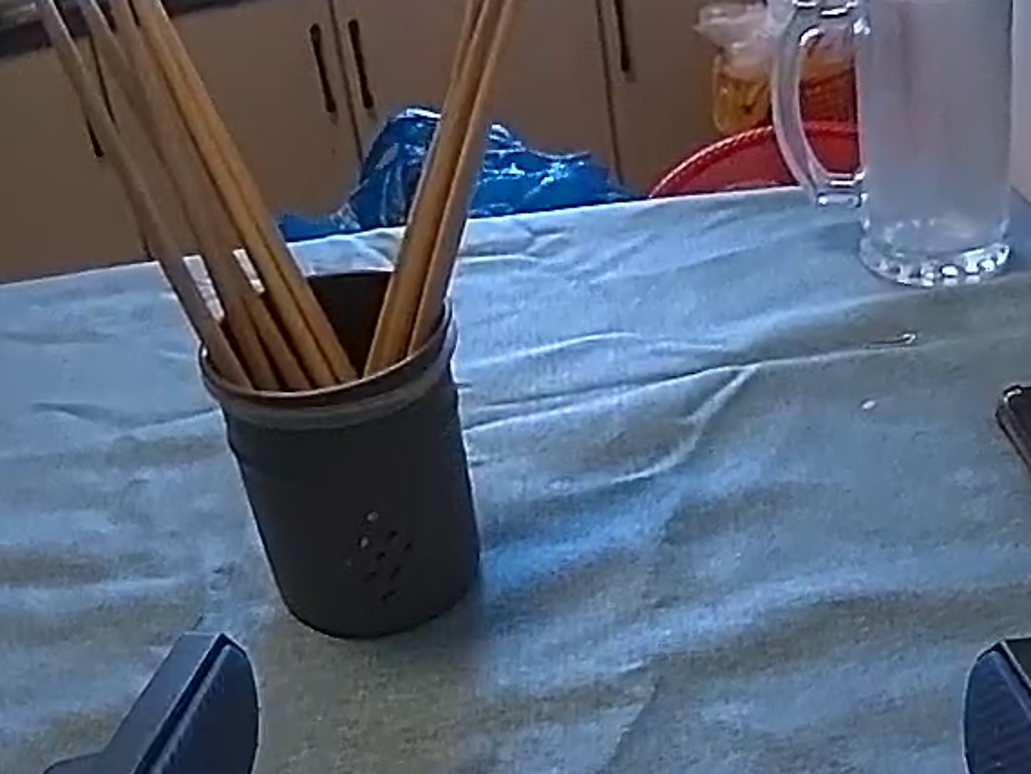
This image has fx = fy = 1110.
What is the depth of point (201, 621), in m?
0.370
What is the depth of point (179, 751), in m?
0.093
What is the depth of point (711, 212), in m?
0.651
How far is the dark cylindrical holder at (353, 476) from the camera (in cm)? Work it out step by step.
Real size ≈ 7.1 cm
Edges: (250, 505), (465, 461)
Size in pixels = sqrt((465 - 250)^2 + (505 - 461)^2) = 219 px
Depth = focal length * real size / size in pixels = 1110 * 7.1 / 219 = 36.0 cm
